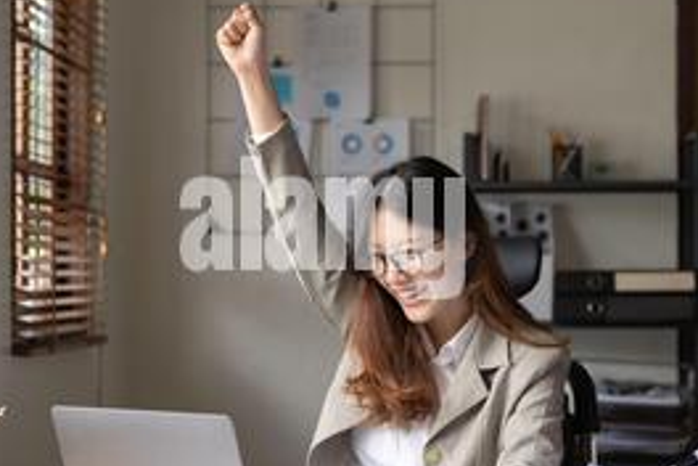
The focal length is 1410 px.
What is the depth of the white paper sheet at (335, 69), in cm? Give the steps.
Edges: (336, 4), (336, 119)
True size ≈ 32.3 cm
Size in pixels = 119 - 4 = 115 px
Distance = focal length × true size / size in pixels = 1410 × 32.3 / 115 = 396.0 cm
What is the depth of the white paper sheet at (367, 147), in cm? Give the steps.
Edges: (323, 149), (411, 146)
True size ≈ 24.5 cm
Size in pixels = √((411 - 323)² + (149 - 146)²) = 88 px
Distance = focal length × true size / size in pixels = 1410 × 24.5 / 88 = 392.6 cm
